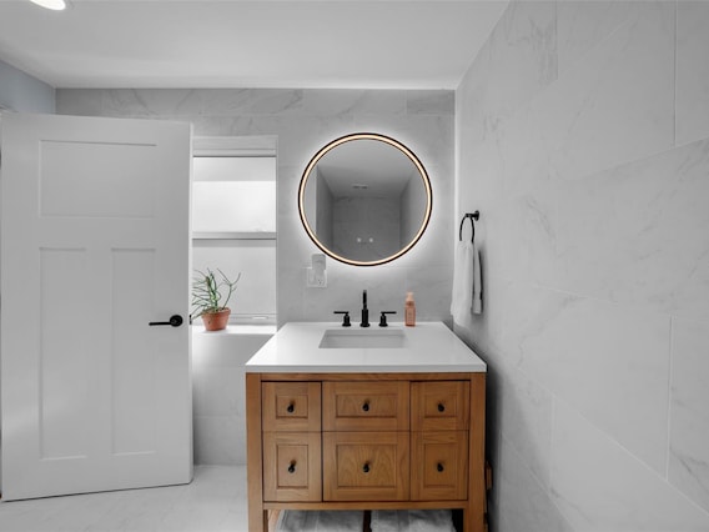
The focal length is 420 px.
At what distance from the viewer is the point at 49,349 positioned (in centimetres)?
216

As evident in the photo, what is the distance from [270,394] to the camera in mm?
1623

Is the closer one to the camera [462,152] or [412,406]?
[412,406]

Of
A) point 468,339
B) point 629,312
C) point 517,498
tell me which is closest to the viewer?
point 629,312

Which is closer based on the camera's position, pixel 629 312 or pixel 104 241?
pixel 629 312

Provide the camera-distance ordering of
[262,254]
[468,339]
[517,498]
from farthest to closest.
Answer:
1. [262,254]
2. [468,339]
3. [517,498]

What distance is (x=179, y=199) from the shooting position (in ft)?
7.28

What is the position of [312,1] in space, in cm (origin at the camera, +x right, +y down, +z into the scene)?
(-15, -98, 155)

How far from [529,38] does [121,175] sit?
199cm

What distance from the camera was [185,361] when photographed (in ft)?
7.35

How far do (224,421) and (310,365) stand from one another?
3.78 feet

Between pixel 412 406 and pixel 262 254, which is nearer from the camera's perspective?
pixel 412 406

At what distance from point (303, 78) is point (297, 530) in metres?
2.18

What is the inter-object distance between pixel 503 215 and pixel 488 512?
1301 millimetres

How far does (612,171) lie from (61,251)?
7.94 feet

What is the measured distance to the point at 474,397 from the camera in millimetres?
1641

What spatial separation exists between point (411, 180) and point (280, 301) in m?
1.03

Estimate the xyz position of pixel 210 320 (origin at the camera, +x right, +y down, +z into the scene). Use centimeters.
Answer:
(-85, 32, 247)

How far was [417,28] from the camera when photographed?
1.72m

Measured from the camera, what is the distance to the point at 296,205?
2.42 meters

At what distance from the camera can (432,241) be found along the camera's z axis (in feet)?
7.98

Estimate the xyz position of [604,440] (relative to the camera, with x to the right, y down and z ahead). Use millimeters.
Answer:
(589, 410, 978)

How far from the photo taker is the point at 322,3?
1.56 metres
